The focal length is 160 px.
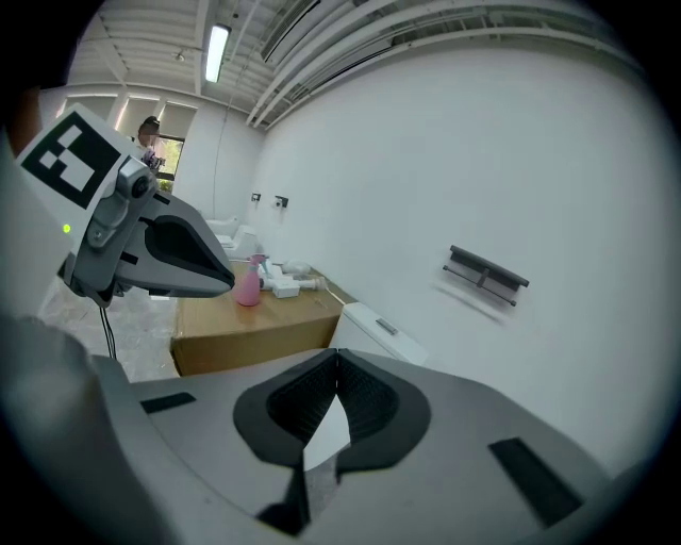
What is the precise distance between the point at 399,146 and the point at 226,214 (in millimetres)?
3531

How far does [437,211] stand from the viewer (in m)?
0.618

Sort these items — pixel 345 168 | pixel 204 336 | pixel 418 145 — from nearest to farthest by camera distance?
pixel 204 336, pixel 418 145, pixel 345 168

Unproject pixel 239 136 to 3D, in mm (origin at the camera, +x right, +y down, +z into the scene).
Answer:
(-2074, -2836, 2465)

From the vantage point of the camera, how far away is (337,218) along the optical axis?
1055mm

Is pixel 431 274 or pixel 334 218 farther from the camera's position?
pixel 334 218

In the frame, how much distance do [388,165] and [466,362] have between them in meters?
1.034

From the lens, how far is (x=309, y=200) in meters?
1.317

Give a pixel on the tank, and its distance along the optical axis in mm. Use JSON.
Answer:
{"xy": [380, 330], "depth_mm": 556}

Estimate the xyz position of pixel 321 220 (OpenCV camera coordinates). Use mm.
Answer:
(-128, -383, 1174)

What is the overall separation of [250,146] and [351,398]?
13.890ft

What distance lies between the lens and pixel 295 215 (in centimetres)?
146.1

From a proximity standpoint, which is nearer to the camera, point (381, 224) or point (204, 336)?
point (204, 336)

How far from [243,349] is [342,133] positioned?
1.533 m

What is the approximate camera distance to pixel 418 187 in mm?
675

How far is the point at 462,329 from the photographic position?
0.536 meters

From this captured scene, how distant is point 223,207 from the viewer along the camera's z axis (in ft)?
9.312

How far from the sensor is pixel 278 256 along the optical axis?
5.462 feet
